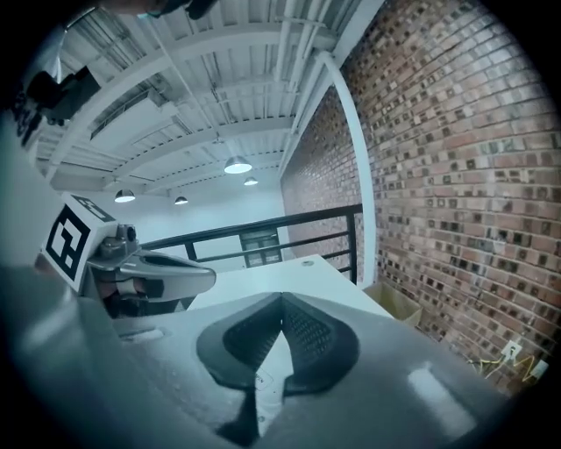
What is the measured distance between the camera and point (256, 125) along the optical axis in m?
2.279

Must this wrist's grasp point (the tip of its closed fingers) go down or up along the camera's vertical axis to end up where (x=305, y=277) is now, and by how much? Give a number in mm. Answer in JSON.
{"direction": "down", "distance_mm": 158}

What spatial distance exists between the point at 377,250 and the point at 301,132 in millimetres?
2311

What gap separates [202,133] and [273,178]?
3.156 m

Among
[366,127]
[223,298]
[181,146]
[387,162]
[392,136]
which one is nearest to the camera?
[223,298]

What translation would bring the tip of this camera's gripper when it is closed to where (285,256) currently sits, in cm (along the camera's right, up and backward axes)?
(16.1, -140.1, -617.8)

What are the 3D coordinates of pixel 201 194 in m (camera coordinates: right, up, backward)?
(-3.132, 1.242, -4.605)

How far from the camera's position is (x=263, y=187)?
196.11 inches

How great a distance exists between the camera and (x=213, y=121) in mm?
2009

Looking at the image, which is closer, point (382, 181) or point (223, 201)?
point (382, 181)

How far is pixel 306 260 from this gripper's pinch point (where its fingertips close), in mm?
594

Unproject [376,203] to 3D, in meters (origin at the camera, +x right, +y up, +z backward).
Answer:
(0.782, 0.186, -0.960)

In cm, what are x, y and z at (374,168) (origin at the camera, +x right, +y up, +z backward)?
(74.4, 46.3, -89.3)

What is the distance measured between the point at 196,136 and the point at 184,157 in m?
1.254

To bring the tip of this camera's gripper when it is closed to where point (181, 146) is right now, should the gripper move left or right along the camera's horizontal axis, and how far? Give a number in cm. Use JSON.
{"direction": "left", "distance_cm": 209.1}

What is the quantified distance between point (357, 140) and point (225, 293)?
1.238m

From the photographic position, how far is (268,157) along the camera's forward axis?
4.196 metres

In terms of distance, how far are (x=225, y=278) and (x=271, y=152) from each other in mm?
4474

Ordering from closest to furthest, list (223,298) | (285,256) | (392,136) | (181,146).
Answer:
(223,298), (392,136), (181,146), (285,256)

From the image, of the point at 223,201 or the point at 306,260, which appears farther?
the point at 223,201

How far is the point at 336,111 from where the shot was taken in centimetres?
111.3

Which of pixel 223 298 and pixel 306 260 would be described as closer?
pixel 223 298

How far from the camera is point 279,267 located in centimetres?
65.3

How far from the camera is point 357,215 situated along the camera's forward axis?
1.243 metres

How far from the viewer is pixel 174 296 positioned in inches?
3.84

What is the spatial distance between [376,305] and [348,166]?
132.4cm

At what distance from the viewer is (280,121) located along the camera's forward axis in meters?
2.335
